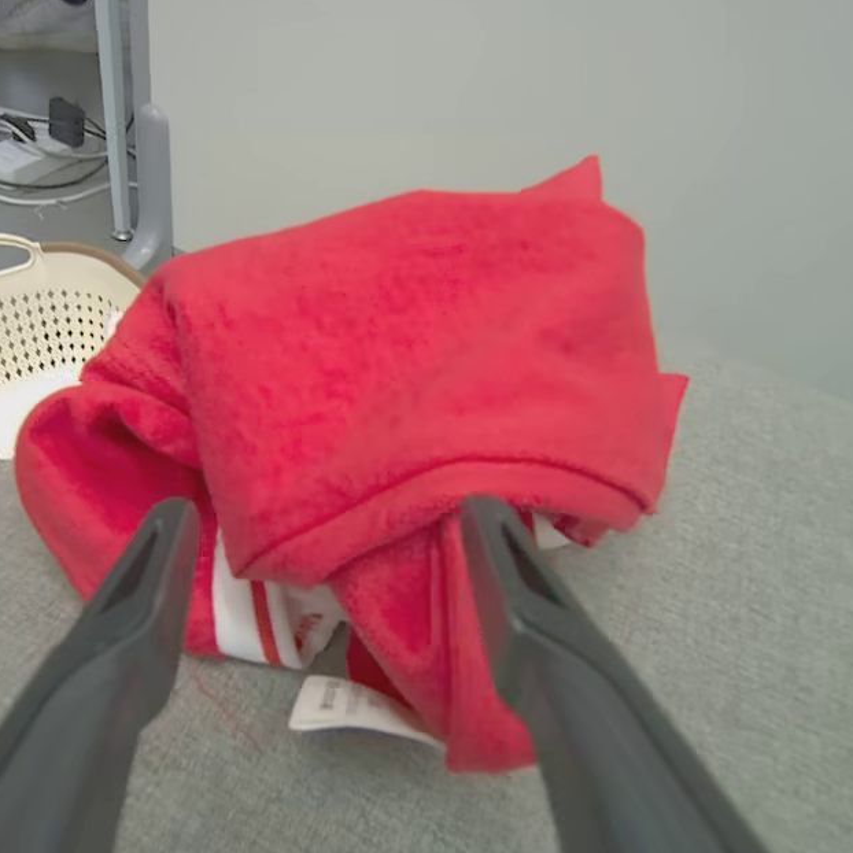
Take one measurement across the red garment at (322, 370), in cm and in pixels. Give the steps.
True size ≈ 13.1 cm
Endpoints: (147, 287), (636, 520)
Size in pixels = √((636 − 147)² + (520 − 287)²) = 542 px
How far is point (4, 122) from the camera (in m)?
1.198
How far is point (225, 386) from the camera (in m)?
0.143
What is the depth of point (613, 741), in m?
0.064
